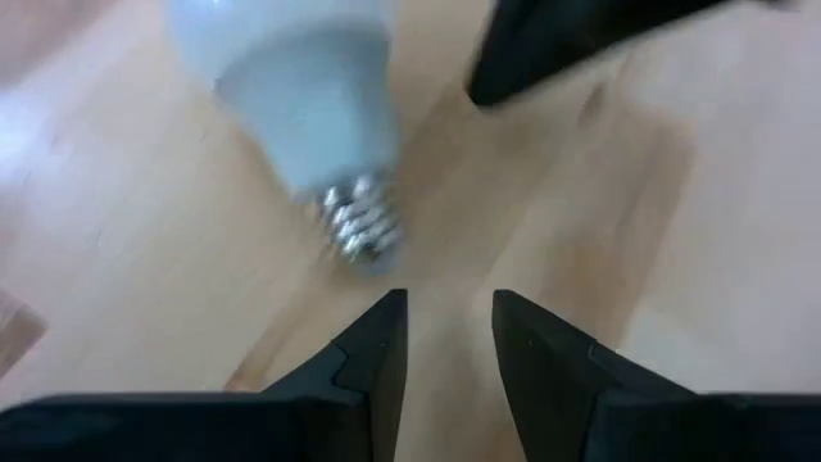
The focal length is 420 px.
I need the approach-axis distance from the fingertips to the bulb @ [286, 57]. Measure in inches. 0.3 in
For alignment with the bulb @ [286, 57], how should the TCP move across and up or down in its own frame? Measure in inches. 1.6 in left, 2.4 in up
